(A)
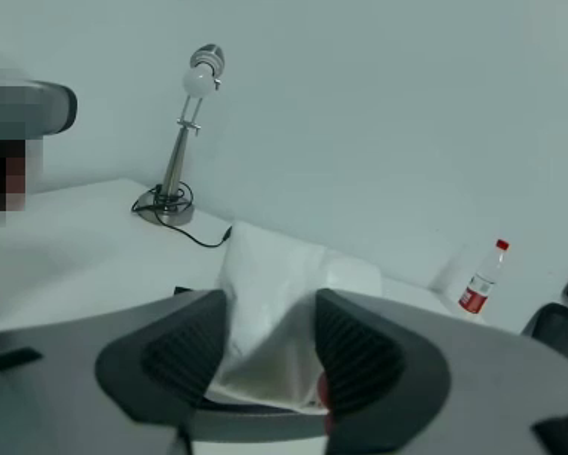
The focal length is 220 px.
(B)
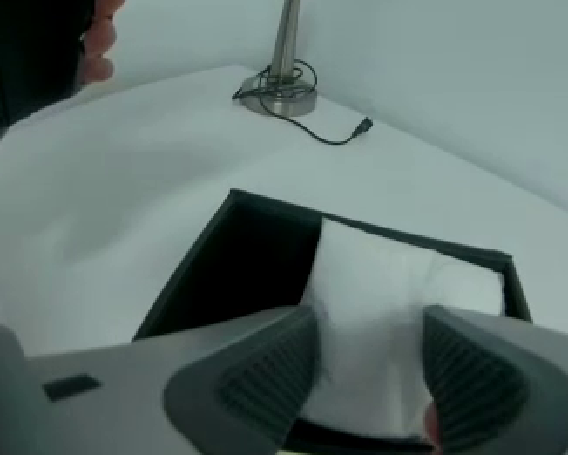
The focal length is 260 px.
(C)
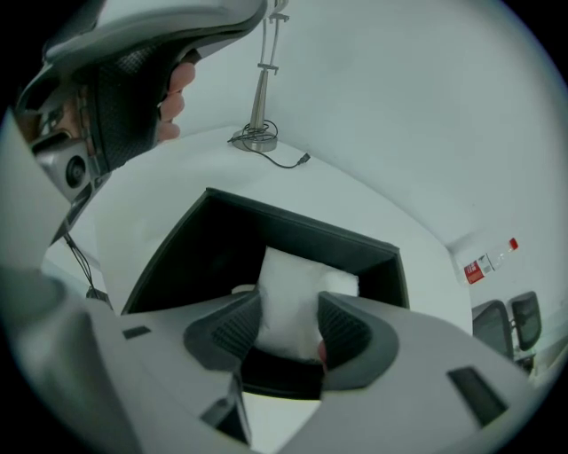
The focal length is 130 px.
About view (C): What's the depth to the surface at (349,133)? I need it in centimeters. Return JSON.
{"result_cm": 34.5}

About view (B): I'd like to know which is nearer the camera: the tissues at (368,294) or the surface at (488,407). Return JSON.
{"result": "surface at (488,407)"}

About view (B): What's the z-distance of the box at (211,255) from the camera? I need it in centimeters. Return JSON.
{"result_cm": 16.3}

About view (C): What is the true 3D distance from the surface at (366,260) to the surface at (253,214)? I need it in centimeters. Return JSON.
{"result_cm": 11.6}

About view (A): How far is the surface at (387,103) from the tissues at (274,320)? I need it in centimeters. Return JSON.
{"result_cm": 58.8}

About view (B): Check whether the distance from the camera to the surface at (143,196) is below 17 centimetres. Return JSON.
{"result": false}

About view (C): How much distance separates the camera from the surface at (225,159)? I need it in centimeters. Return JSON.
{"result_cm": 32.3}

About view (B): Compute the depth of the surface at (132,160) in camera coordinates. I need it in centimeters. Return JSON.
{"result_cm": 34.9}

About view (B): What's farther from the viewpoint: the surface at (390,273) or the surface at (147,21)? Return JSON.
{"result": "surface at (147,21)"}

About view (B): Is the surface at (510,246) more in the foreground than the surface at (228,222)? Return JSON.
{"result": false}

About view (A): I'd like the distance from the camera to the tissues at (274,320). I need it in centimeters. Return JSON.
{"result_cm": 12.0}

